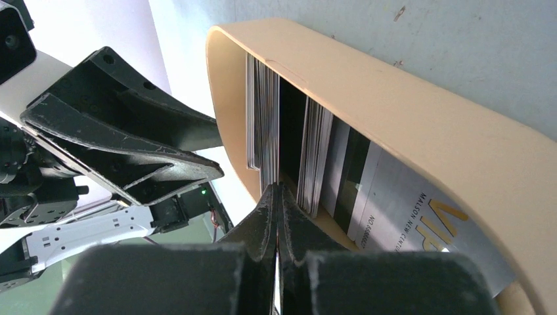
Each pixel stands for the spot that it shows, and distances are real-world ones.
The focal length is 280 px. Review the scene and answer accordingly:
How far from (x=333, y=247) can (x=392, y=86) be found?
5.6 centimetres

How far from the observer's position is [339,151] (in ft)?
0.47

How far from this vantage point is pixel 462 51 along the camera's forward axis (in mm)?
84

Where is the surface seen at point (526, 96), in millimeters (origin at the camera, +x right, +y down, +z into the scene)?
(64, -16, 73)

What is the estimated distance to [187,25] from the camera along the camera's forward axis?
1.171 feet

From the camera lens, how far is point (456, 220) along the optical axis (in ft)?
0.30

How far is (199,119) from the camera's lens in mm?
214

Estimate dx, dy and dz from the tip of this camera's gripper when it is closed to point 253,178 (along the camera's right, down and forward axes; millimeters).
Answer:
(-17, -3, 41)

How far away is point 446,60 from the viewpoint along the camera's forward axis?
0.09 meters

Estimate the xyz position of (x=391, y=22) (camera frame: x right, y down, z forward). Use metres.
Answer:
(0.040, -0.049, 0.102)

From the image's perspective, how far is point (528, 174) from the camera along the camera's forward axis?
6.3 centimetres

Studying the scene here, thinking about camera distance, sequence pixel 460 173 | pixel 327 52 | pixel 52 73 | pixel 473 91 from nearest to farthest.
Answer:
1. pixel 460 173
2. pixel 473 91
3. pixel 327 52
4. pixel 52 73

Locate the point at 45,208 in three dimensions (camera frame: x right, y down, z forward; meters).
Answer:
(-0.234, 0.050, 0.278)

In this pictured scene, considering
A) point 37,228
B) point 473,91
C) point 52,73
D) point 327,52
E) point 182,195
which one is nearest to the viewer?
point 473,91

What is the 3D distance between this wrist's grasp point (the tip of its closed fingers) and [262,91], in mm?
54

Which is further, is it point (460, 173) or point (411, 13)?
point (411, 13)

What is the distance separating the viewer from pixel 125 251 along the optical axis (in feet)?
0.11

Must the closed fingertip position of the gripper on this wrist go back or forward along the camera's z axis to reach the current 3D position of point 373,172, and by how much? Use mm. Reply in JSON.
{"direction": "back", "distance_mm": 24}

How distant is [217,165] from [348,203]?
94mm

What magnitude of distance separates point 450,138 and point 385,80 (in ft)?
0.11

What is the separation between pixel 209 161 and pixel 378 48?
0.13 metres

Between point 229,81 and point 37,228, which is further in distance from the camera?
point 37,228

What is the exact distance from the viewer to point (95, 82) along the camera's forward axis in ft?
0.69

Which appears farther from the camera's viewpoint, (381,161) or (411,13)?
(381,161)

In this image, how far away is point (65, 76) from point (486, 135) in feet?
0.80

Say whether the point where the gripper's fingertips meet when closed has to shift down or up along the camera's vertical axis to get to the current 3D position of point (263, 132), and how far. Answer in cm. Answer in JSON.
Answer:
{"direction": "up", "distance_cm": 3.1}

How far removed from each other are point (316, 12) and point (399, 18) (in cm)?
4.9
